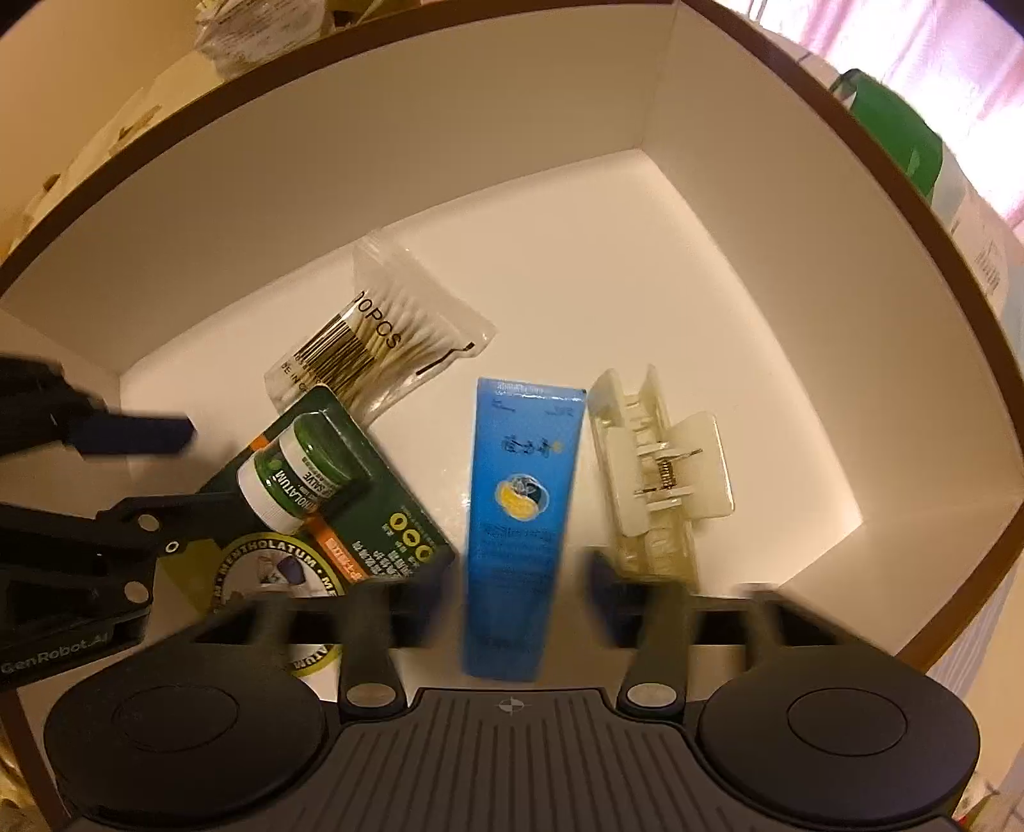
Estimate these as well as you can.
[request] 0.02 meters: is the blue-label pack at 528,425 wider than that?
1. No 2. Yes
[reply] 2
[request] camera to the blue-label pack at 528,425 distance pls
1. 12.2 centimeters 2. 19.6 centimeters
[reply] 2
